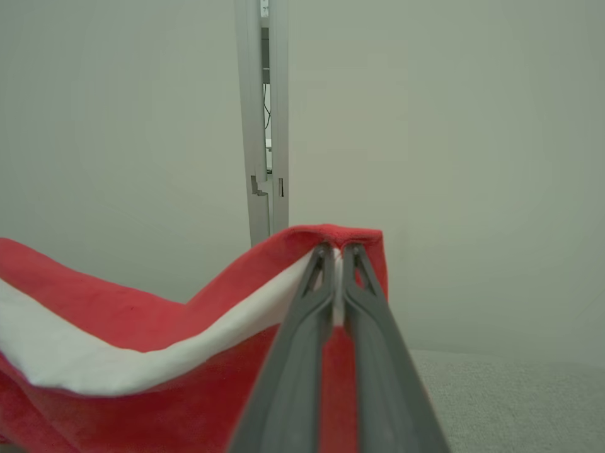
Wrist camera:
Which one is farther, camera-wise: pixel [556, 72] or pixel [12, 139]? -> Pixel [12, 139].
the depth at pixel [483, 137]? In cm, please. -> 50.0 cm.
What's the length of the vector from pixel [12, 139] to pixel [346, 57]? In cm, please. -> 67.5 cm.
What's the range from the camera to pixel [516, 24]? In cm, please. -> 44.9 cm.
